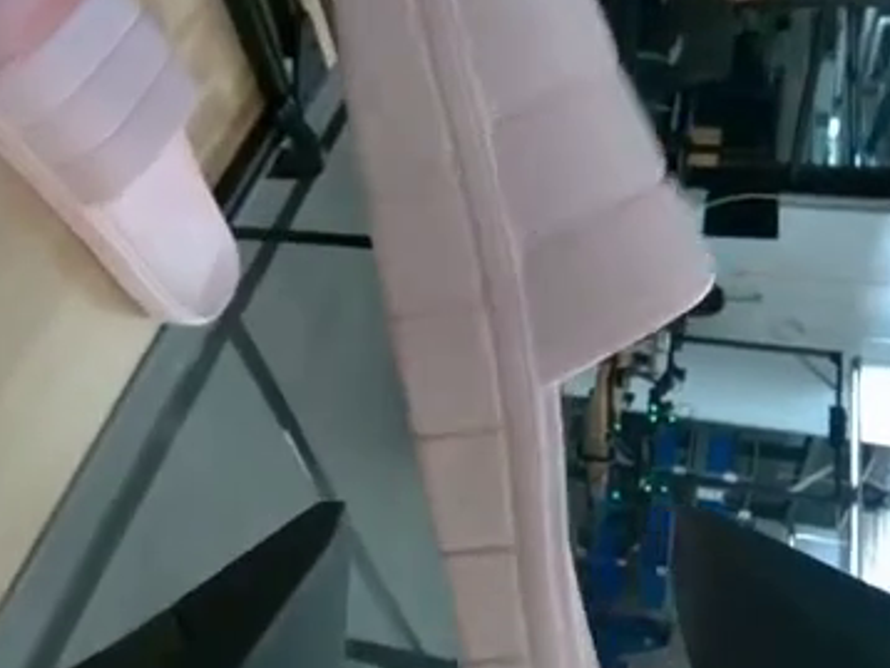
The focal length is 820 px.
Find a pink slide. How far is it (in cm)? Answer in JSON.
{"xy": [36, 33], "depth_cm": 34.0}
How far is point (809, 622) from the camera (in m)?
0.08
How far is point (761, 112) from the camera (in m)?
4.31
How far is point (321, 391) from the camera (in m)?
2.79
